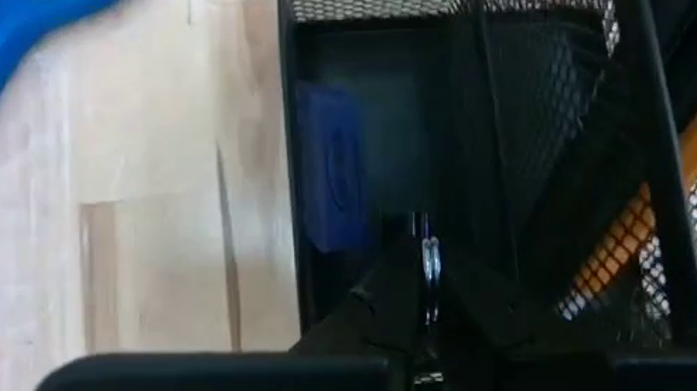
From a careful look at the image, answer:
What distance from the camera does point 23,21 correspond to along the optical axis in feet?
0.488

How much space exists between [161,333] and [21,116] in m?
0.083

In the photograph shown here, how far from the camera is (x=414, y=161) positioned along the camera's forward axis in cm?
15.2

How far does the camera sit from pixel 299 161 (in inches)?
5.18

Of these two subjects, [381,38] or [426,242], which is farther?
[381,38]

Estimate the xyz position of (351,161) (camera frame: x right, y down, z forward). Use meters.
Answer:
(0.001, -0.010, 0.137)

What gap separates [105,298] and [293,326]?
0.059 meters

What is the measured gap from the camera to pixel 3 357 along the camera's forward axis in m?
0.149

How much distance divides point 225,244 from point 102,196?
42 mm

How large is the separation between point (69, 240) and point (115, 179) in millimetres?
23

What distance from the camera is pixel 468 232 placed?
151 millimetres

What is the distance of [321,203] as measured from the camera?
13.1 centimetres

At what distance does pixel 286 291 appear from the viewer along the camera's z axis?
15.0 centimetres

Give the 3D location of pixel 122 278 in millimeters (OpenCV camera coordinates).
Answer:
(-70, 26, 151)

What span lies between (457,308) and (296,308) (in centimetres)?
8.0

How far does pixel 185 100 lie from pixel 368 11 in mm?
66

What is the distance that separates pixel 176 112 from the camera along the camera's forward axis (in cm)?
15.5

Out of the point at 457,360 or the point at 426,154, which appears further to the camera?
the point at 426,154

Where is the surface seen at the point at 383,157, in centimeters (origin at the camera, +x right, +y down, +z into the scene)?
(1.2, -1.3, 15.2)

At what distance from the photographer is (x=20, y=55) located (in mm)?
153

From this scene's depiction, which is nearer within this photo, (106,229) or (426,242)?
(426,242)
